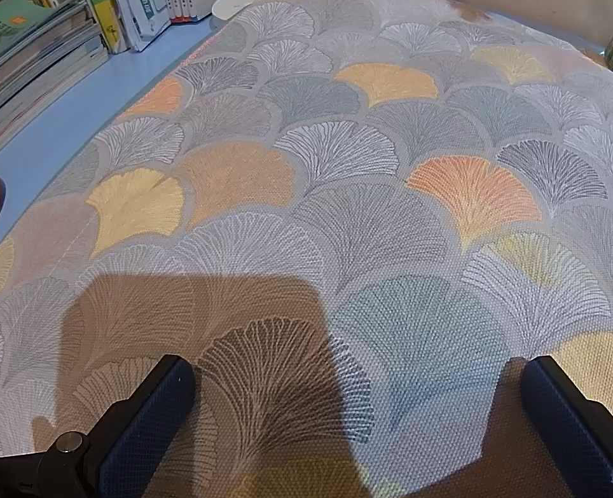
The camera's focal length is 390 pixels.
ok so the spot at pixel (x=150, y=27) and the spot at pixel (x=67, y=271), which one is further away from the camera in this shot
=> The spot at pixel (x=150, y=27)
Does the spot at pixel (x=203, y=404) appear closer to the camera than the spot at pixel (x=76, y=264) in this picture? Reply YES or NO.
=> YES
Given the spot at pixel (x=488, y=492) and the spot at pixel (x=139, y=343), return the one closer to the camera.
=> The spot at pixel (x=488, y=492)
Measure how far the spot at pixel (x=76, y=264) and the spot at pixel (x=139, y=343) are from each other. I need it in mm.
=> Approximately 51 millimeters
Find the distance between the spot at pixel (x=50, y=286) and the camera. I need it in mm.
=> Approximately 136 millimeters
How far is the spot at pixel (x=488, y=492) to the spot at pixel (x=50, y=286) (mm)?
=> Approximately 171 millimeters
